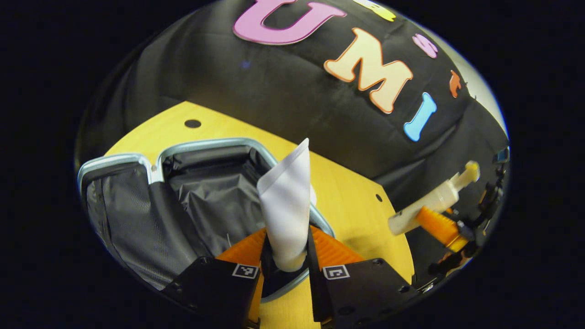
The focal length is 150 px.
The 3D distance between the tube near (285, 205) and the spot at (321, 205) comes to 34 cm.
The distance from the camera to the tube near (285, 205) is 8 cm.
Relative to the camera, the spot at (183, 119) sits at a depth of 35 cm.
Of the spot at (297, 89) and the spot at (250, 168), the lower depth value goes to the spot at (250, 168).
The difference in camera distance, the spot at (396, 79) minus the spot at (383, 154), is -25 cm.
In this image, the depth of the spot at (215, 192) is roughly 26 cm.
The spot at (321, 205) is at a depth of 39 cm.
